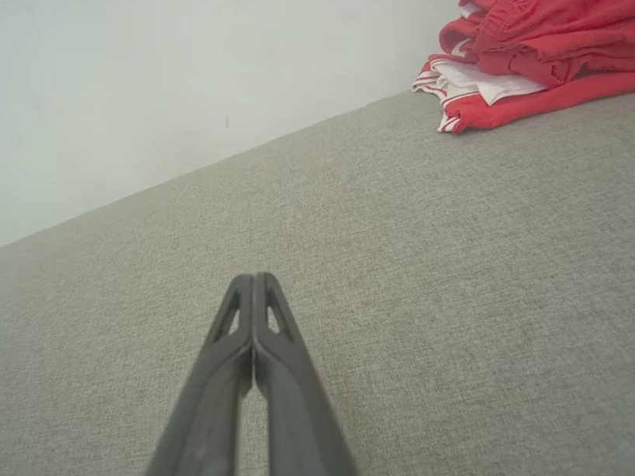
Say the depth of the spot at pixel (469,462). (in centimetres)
13.6 cm.
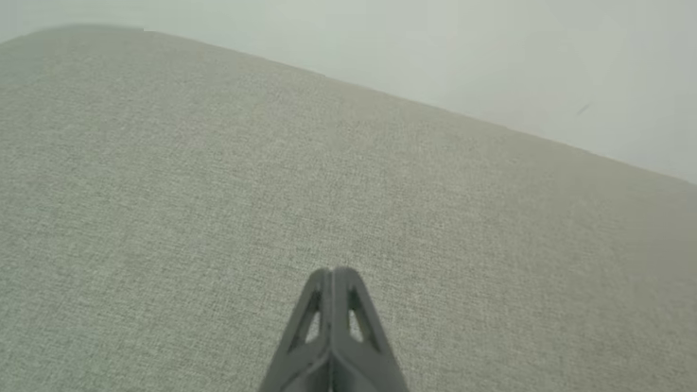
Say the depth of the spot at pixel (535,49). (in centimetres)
61.4 cm.
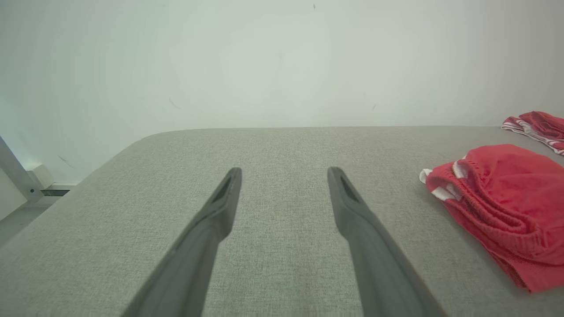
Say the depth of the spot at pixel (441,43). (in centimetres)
54.1 cm.
